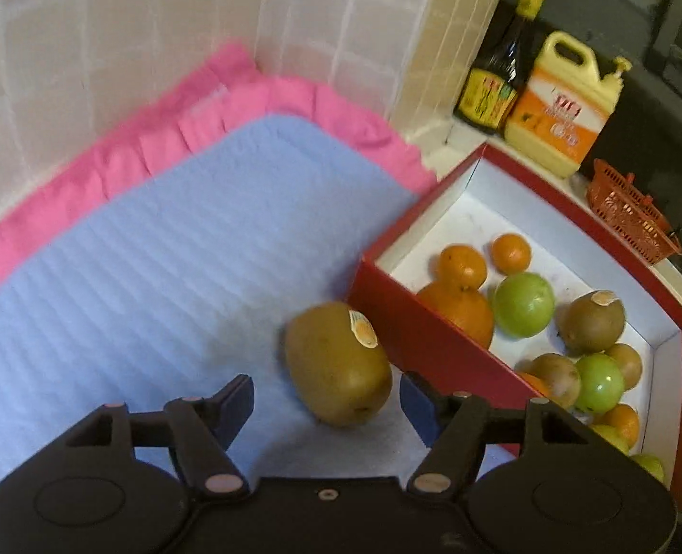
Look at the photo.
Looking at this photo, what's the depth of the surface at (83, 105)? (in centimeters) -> That's 23 centimeters.
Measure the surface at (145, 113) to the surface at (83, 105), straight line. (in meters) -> Roughly 0.07 meters.
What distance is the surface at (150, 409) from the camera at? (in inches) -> It's 7 inches away.
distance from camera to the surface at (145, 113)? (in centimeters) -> The surface at (145, 113) sits about 29 centimeters away.
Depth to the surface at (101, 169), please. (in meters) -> 0.25 meters from the camera.
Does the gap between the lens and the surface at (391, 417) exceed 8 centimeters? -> Yep
